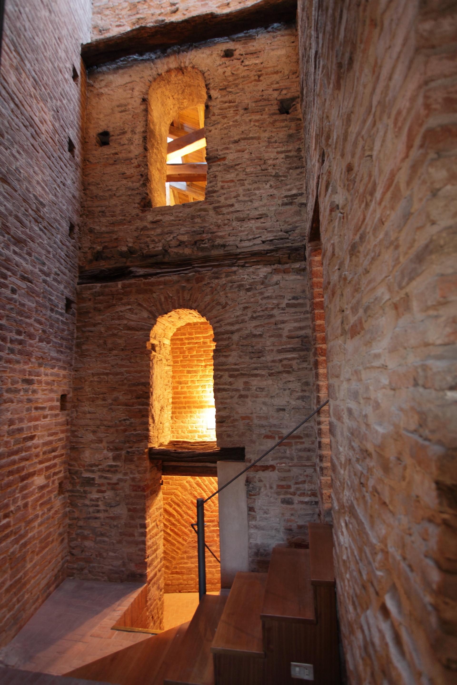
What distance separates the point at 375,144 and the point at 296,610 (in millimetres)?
2558

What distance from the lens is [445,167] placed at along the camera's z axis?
81 centimetres

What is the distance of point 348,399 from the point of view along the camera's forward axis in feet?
5.67

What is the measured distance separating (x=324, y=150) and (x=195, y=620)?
370 centimetres

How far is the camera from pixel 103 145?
525 centimetres

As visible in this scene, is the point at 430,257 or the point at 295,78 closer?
the point at 430,257

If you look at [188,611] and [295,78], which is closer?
[295,78]

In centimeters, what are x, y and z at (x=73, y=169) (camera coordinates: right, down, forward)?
(-214, -240, 494)

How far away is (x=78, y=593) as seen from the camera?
13.4ft

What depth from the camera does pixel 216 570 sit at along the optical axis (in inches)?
268

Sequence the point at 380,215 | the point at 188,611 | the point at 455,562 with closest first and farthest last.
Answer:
the point at 455,562
the point at 380,215
the point at 188,611

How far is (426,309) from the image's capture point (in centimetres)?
86

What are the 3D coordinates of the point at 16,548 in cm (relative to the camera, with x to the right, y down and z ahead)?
(-208, 202, 351)

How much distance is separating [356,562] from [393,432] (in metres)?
0.85

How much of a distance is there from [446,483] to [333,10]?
89.4 inches

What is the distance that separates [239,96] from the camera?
486cm

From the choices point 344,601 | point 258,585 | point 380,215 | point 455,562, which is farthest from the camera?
point 258,585

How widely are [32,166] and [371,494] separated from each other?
15.1ft

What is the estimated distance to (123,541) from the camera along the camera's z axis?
433 centimetres

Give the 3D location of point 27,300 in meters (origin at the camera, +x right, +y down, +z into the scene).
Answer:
(-2.19, -0.46, 3.88)

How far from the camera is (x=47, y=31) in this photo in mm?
4418

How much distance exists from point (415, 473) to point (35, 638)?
4189 mm

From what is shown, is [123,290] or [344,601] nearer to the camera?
[344,601]
